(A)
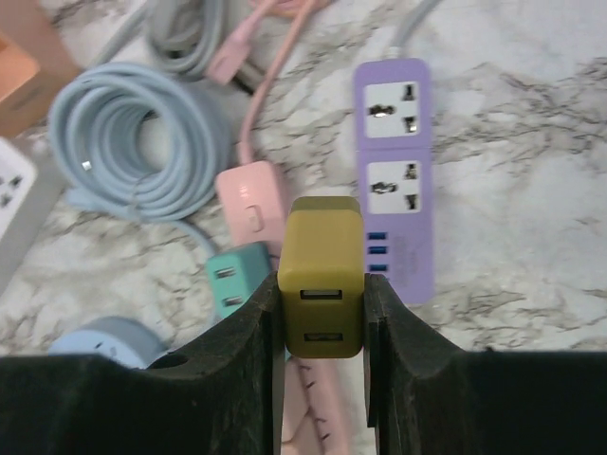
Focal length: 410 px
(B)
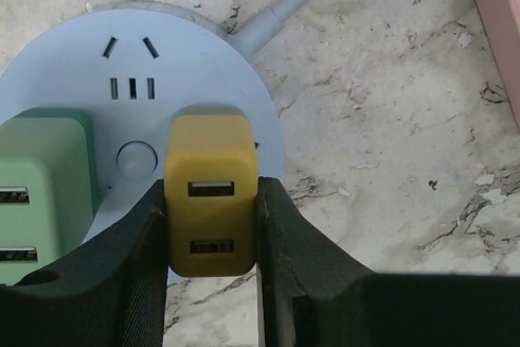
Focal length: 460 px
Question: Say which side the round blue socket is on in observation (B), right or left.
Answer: Left

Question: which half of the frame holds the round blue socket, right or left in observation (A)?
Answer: Left

